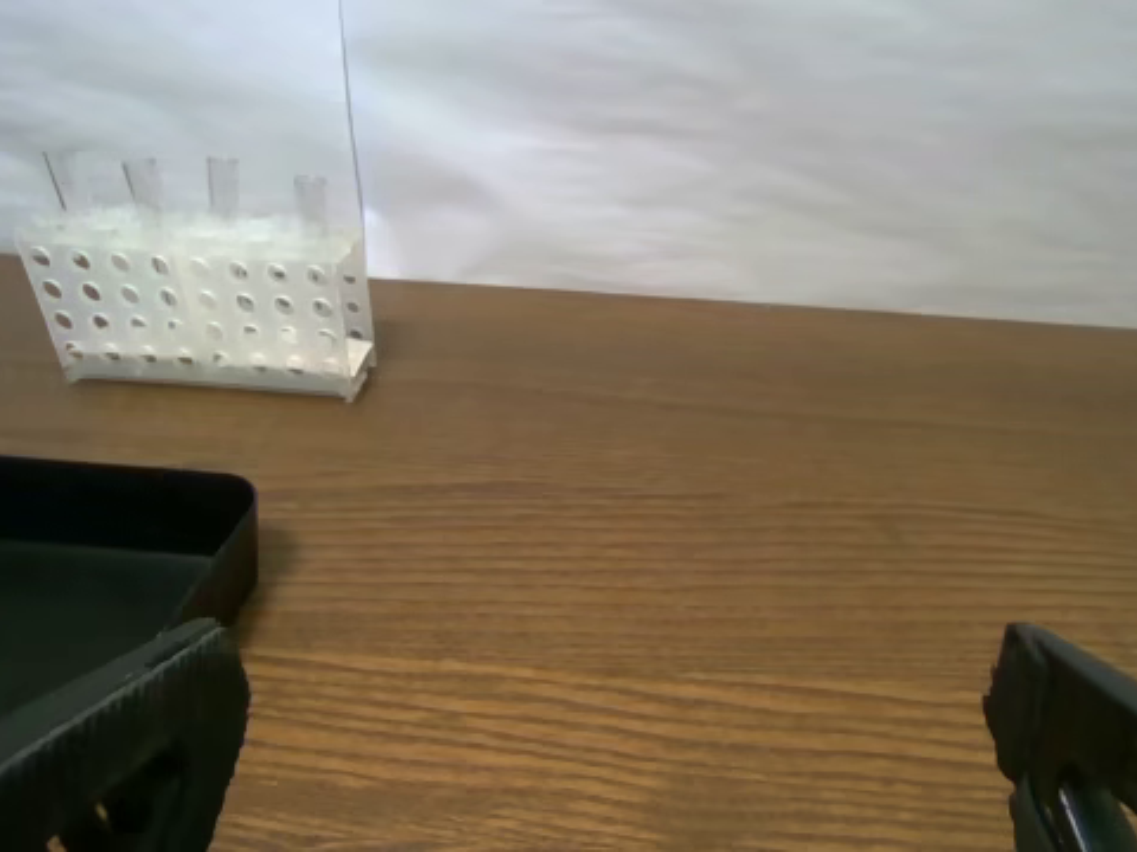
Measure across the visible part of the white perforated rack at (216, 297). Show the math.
Physical size: about 18.5 cm
Opposite edges: (27, 272), (368, 290)
Size in pixels = sqrt((368 - 27)^2 + (290 - 272)^2) = 341 px
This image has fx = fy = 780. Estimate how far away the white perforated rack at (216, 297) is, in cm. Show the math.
Depth = focal length * physical size / size in pixels = 780 * 18.5 / 341 = 42.3 cm
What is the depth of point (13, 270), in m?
0.59
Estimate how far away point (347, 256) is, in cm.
42.9
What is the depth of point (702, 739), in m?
0.28
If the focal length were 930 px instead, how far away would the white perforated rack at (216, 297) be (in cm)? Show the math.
Depth = focal length * physical size / size in pixels = 930 * 18.5 / 341 = 50.5 cm
